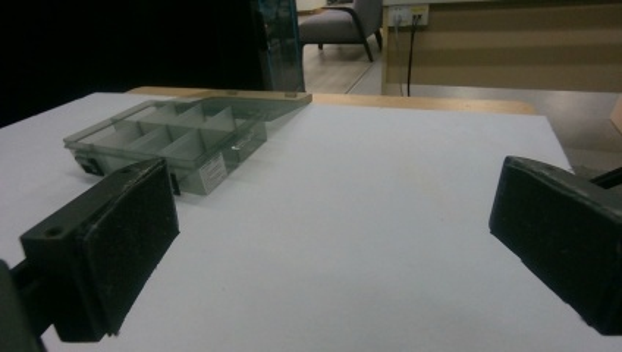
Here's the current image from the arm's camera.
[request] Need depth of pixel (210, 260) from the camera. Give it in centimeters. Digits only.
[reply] 23.9
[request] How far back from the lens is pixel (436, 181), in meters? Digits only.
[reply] 0.282
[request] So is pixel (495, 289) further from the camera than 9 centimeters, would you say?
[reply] Yes
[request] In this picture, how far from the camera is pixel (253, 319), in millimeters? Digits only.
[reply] 194
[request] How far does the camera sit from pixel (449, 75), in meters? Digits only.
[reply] 1.421
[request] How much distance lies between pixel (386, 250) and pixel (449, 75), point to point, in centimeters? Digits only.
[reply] 141.4
